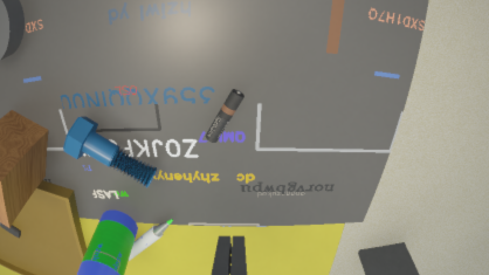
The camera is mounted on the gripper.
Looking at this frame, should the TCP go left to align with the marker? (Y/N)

Y.

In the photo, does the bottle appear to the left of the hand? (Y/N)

Y.

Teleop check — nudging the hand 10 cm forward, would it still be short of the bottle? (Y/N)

N.

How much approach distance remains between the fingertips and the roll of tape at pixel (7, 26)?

8.5 cm.

